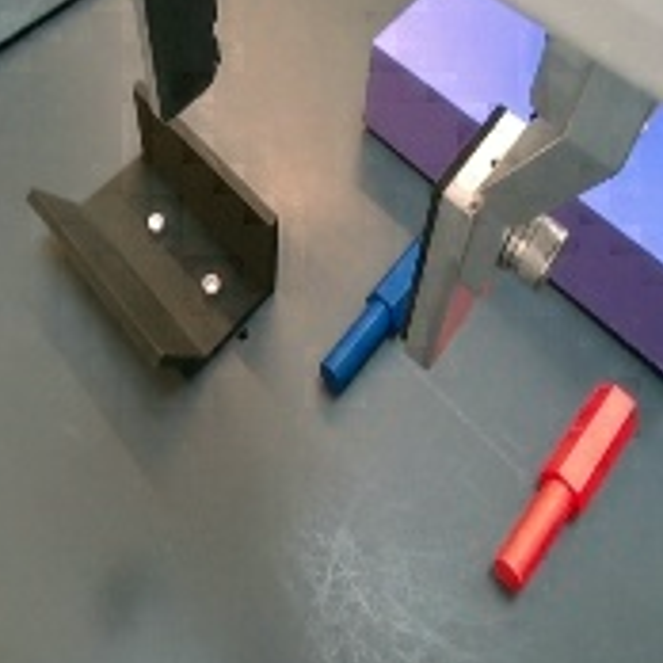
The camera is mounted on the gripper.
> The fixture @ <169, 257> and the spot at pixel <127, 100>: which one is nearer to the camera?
Going with the fixture @ <169, 257>.
